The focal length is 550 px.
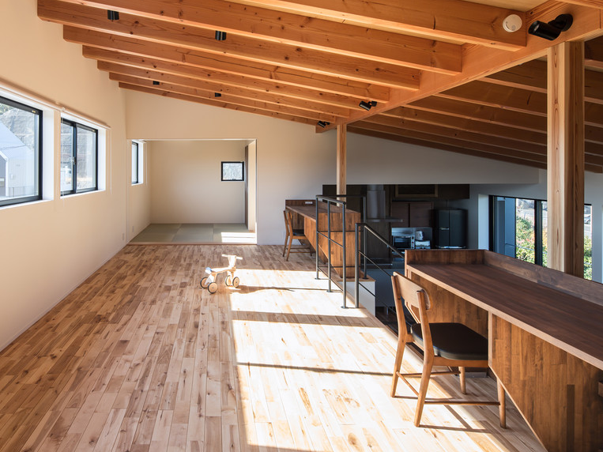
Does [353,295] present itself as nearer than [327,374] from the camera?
No

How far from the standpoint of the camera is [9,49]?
4.31 meters

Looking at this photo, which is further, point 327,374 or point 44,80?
point 44,80

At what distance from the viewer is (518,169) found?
35.8ft

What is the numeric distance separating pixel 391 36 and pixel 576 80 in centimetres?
168

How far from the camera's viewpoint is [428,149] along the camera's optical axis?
10.7m

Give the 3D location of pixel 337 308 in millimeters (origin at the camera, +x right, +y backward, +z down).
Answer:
(356, -5493, 825)

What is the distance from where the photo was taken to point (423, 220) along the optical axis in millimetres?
12822

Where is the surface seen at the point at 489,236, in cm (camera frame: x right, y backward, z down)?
(424, -1236, 24)

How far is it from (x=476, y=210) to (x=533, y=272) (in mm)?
9686

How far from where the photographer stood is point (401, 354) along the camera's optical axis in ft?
10.6

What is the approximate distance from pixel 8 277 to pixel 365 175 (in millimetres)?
7282

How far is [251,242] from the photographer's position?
10537 mm

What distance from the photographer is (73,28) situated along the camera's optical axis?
585 cm

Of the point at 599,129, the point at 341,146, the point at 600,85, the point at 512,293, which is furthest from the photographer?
the point at 341,146

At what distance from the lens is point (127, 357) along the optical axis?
395cm

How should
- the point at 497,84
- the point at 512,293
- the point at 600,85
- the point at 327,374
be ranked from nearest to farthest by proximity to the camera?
the point at 512,293, the point at 327,374, the point at 600,85, the point at 497,84

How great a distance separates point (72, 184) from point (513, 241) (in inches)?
342

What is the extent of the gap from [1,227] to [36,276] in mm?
915

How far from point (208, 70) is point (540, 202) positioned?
692 cm

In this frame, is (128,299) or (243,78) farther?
(243,78)

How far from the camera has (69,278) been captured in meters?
6.02

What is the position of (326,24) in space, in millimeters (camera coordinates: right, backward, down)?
(200, -4338, -1582)
